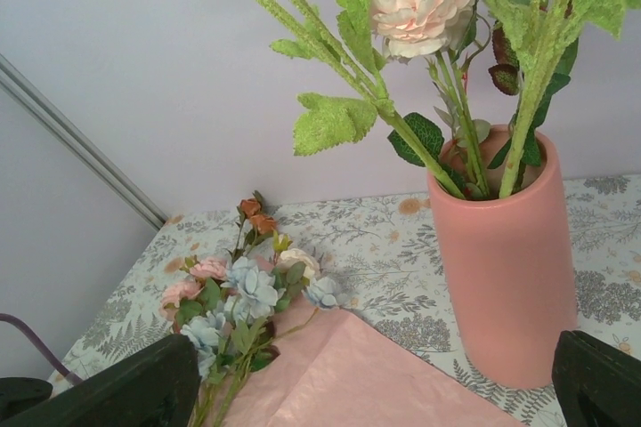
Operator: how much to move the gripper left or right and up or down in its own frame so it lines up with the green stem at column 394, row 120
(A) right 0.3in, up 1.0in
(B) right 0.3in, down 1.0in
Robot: A
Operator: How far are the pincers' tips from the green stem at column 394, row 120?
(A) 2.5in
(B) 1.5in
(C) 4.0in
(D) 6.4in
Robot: D
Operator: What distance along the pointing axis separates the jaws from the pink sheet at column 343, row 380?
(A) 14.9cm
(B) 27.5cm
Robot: B
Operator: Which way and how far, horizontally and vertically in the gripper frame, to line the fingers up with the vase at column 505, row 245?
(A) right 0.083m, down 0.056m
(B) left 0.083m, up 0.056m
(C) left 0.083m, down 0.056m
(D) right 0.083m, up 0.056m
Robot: A
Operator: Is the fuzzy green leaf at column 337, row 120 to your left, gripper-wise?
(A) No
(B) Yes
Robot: B
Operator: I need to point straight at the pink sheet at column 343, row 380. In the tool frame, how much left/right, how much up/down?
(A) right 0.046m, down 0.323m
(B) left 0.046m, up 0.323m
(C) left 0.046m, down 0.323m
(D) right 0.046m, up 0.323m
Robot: C
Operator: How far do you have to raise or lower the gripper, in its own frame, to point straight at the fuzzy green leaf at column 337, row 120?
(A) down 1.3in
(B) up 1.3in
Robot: B
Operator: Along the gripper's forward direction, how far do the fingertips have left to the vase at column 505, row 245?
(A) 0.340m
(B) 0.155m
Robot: B
